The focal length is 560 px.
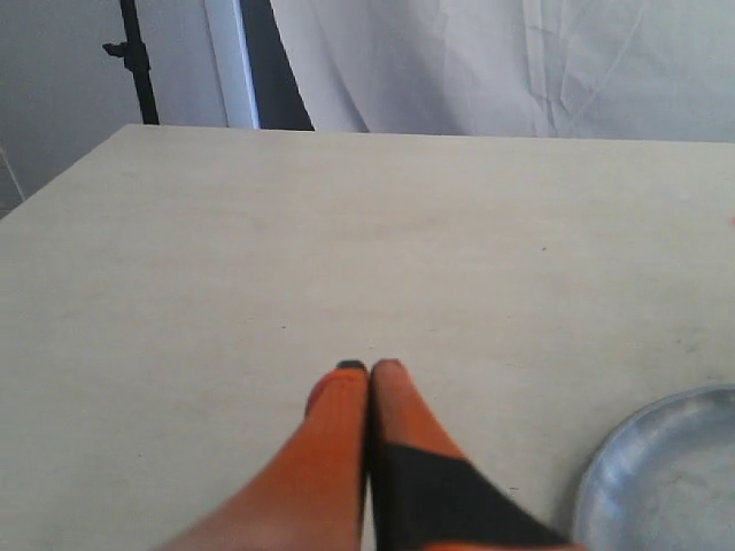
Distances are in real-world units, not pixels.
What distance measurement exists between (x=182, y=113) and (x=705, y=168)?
89.4 cm

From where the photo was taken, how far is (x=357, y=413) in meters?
0.092

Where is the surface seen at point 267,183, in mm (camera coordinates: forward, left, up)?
(576, 101, 68)

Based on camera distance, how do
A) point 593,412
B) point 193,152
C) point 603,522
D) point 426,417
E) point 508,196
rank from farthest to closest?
point 193,152, point 508,196, point 593,412, point 603,522, point 426,417

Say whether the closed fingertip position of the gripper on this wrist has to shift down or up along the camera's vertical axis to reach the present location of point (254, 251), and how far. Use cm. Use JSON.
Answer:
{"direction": "up", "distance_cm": 3.0}

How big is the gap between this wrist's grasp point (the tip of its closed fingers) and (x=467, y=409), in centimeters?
22.8

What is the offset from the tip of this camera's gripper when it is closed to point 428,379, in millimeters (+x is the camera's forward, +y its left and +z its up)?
(232, -37, -49)

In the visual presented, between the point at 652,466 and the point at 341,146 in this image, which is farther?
the point at 341,146

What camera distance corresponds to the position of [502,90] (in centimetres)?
76.1

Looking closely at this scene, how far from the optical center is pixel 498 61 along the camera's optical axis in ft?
2.436

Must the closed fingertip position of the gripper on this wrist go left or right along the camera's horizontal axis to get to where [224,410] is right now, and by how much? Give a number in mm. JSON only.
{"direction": "left", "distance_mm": 86}

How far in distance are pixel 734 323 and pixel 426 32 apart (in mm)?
513

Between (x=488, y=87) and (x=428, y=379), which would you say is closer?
(x=428, y=379)

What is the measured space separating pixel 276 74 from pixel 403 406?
1.070 metres

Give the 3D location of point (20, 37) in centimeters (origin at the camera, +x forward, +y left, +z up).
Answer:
(101.3, 61.5, 37.7)

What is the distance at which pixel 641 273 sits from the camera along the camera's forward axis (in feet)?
1.417

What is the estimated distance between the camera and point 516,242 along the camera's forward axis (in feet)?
1.549

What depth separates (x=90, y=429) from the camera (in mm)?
330

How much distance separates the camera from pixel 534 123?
78.2cm

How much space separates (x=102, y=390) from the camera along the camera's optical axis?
35.4 centimetres

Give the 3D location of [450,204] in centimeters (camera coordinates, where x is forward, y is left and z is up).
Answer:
(52.7, -7.9, 4.2)

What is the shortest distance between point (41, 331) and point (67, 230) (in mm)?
139

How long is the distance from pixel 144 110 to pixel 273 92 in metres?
0.344

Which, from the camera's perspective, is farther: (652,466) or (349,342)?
(349,342)

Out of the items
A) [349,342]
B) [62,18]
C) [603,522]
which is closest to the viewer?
[603,522]

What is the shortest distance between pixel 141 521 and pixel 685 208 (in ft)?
1.600

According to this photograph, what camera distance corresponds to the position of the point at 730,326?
38.1cm
